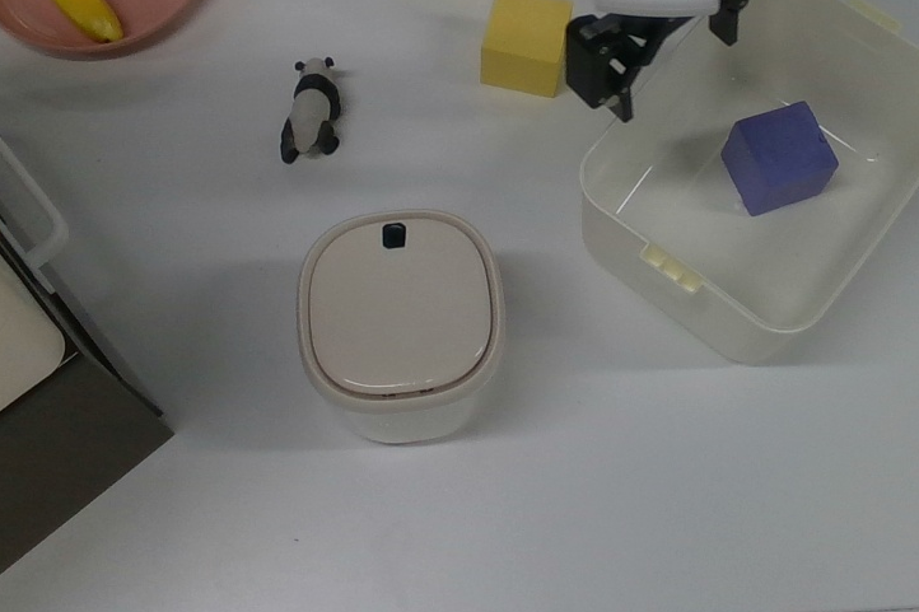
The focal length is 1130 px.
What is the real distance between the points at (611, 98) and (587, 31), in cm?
7.2
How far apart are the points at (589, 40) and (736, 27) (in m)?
0.138
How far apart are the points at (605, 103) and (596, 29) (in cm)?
8.2
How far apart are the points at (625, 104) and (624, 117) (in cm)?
1.5
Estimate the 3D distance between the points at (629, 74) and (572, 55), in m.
0.042
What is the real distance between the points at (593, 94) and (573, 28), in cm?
4.7
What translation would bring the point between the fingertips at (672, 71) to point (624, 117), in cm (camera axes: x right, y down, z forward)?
-3.4, 3.2, -1.9
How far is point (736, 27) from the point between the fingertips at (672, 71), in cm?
5.1
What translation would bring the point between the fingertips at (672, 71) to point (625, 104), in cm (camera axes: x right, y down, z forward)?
-3.5, 2.4, -3.2
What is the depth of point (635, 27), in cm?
67.0
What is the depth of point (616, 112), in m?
0.738
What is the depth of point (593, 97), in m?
0.694
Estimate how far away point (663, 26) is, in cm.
67.4
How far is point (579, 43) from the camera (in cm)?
66.7
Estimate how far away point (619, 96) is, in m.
0.713
